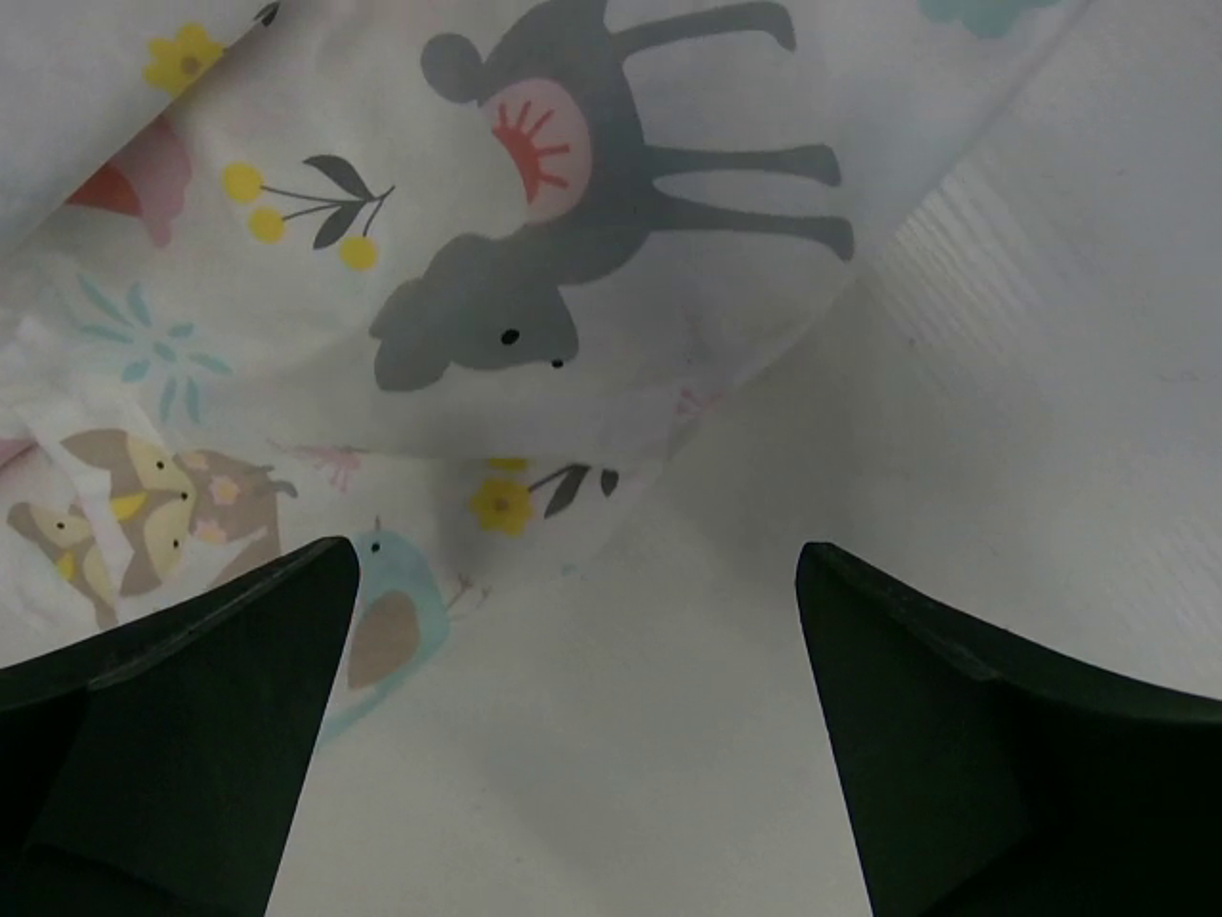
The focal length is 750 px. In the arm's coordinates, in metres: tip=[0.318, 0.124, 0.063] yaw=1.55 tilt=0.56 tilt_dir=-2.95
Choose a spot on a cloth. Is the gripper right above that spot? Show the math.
Cloth: at (325, 276)
Where the gripper would land: (603, 483)
Gap right in the picture ≈ -0.058 m
Gap up in the picture ≈ 0.052 m
Picture right, in the arm's axes = (cos(yaw), sin(yaw)) = (cos(1.55), sin(1.55)) = (0.021, 1.000)
Picture up, in the arm's axes = (-sin(yaw), cos(yaw)) = (-1.000, 0.021)
Move = gap right × picture right + gap up × picture up = -0.058 × (0.021, 1.000) + 0.052 × (-1.000, 0.021) = (-0.053, -0.057) m
Goal = tip + move = (0.318, 0.124) + (-0.053, -0.057) = (0.265, 0.067) m
Distance to move = √((-0.053)² + (-0.057)²) = 0.078 m
Lined up (within 0.02 m)? 0.078 ≥ 0.02, so no
